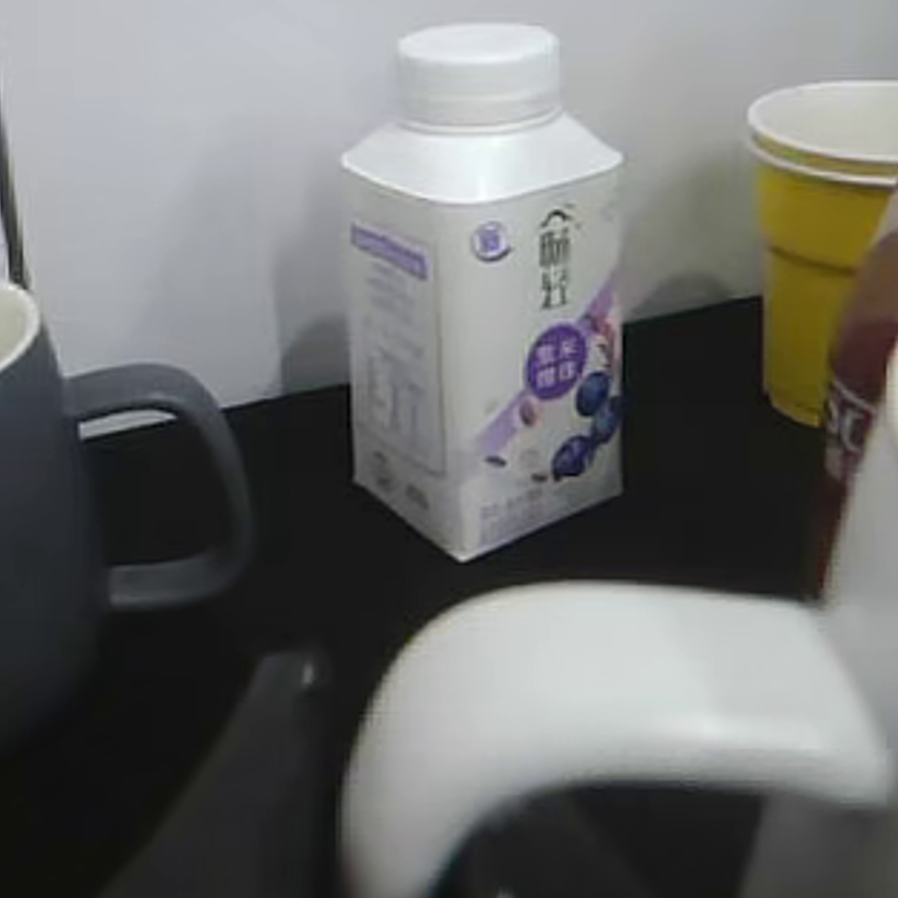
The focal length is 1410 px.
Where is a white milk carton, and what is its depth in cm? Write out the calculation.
Location: (486, 199)
Edges: (483, 27), (483, 552)
Size in pixels = 552 − 27 = 525 px
Physical size ≈ 12.8 cm
Depth = focal length × physical size / size in pixels = 1410 × 12.8 / 525 = 34.4 cm
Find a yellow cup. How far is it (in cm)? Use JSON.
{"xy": [830, 142], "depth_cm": 39.8}
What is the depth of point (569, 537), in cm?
35.5
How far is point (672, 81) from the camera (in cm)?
45.0
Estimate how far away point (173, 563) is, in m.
0.324
